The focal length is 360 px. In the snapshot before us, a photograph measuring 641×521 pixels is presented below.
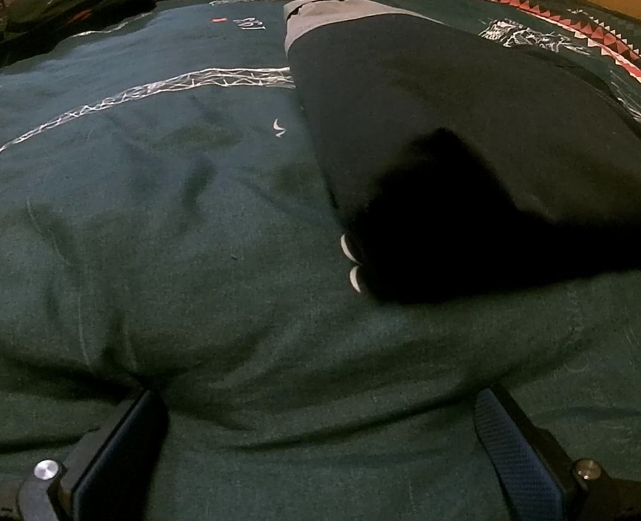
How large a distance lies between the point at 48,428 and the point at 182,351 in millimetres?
52

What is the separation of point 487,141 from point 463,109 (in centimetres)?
1.8

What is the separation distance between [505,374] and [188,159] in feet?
0.492

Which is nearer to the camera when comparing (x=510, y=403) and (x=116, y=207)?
(x=510, y=403)

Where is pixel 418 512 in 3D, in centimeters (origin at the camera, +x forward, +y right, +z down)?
(7.1, 2.5, 6.1)

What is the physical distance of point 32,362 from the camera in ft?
0.279

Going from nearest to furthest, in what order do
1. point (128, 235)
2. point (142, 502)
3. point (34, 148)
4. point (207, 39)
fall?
point (142, 502), point (128, 235), point (34, 148), point (207, 39)

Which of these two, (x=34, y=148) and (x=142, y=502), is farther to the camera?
(x=34, y=148)

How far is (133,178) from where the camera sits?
0.142 metres

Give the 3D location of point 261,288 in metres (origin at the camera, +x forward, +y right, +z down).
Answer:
(0.109, -0.018, 0.008)

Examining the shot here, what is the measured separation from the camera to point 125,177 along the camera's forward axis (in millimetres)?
143

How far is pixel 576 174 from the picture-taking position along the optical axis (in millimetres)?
99

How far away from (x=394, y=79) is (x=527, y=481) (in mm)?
132

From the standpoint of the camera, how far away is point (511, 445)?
74mm

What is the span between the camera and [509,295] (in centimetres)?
10.7

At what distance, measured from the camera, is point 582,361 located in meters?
0.091

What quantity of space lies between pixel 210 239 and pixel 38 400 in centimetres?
8.0

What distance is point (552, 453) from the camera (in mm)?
64

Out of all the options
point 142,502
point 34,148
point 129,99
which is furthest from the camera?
point 129,99

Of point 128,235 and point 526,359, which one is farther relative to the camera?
point 128,235

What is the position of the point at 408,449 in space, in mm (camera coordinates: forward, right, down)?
(86, 24, 50)

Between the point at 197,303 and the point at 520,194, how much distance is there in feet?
0.325

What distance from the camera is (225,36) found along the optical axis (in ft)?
1.092
